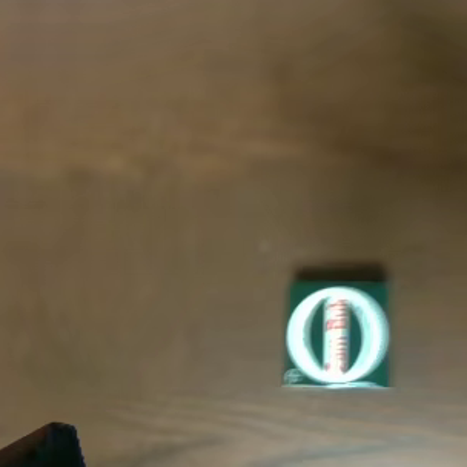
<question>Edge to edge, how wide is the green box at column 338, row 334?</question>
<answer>6.0 centimeters</answer>
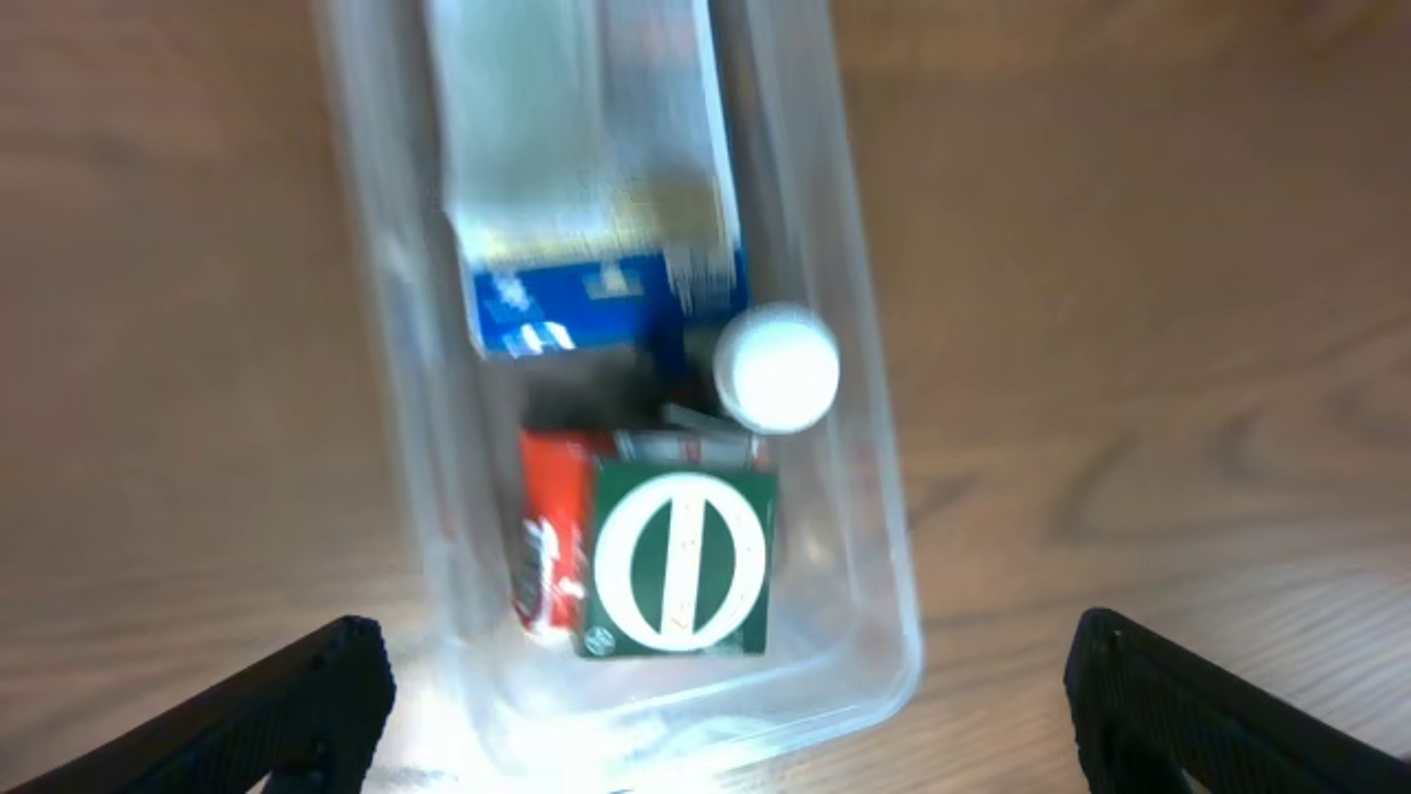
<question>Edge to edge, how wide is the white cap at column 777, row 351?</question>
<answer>3.3 centimeters</answer>
